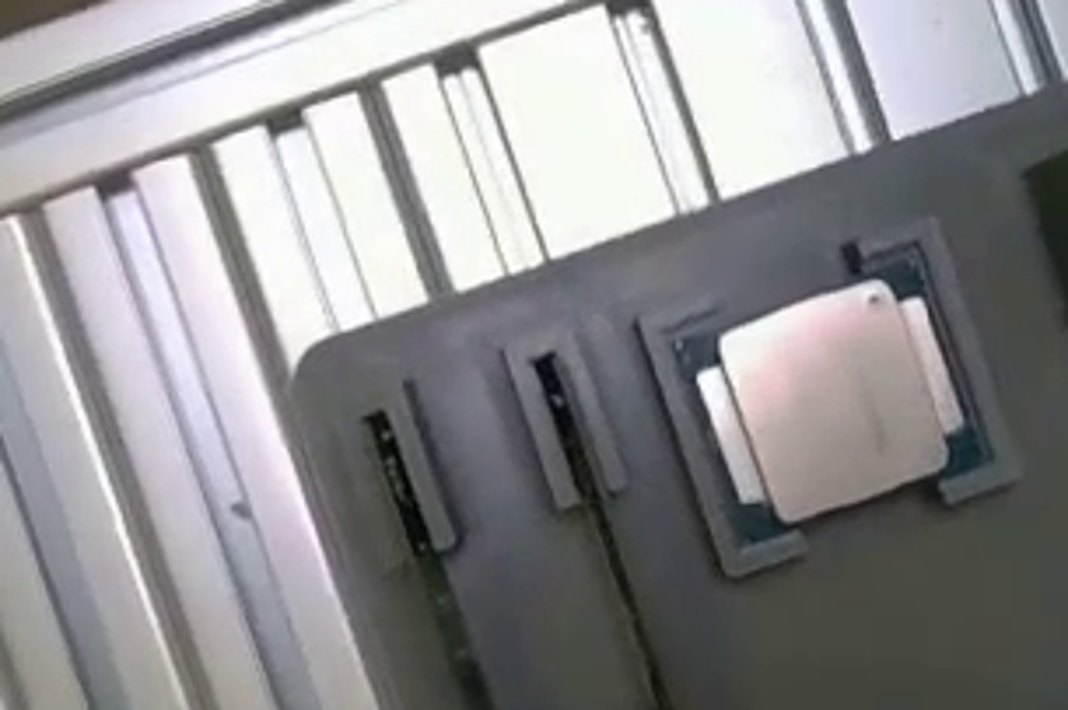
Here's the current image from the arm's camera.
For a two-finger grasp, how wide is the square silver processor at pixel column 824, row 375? About 4.3 cm.
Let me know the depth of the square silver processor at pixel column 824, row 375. 28.0 cm.
